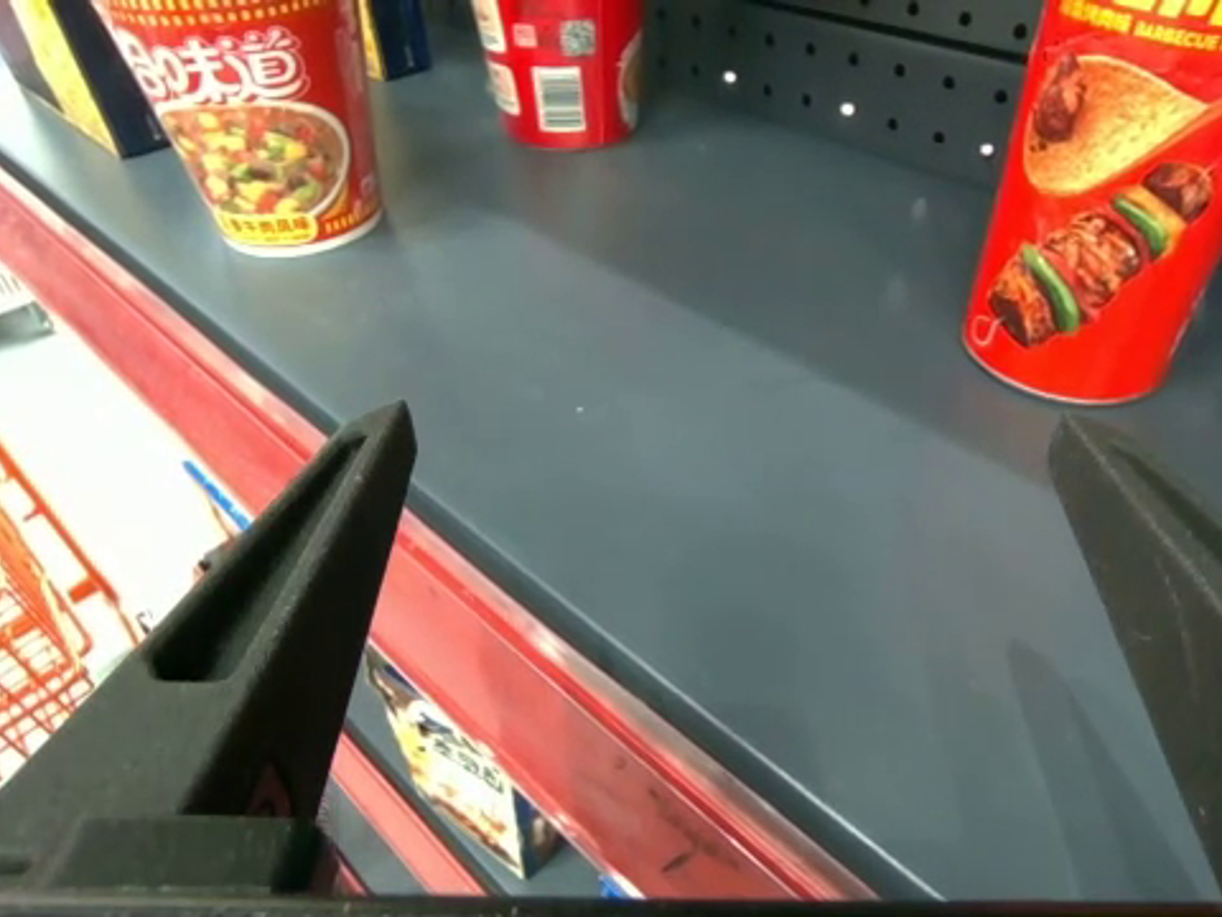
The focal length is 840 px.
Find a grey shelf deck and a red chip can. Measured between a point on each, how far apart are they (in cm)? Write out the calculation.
Grey shelf deck: pixel (729, 469), depth ≈ 22.5 cm
Red chip can: pixel (561, 42), depth ≈ 34.0 cm
Gap in the image plane ≈ 18.4 cm
Depth gap = 34.0 - 22.5 = 11.5 cm
Straight-line distance = √(gap in the image plane² + depth gap²) = √(18.4² + 11.5²) = 21.7 cm
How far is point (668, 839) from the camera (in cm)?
18.1
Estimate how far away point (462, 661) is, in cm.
21.6
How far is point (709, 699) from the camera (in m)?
0.18
